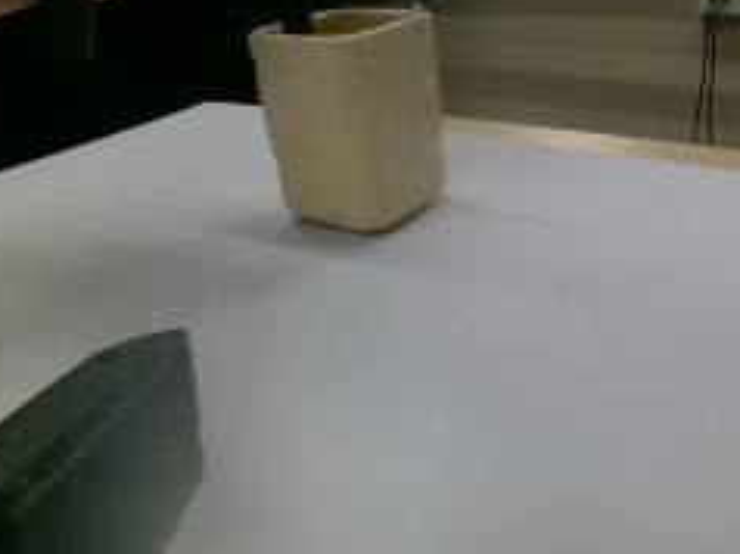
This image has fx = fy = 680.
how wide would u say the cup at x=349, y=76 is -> about 9.5 cm
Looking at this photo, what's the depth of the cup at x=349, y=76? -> about 33.2 cm
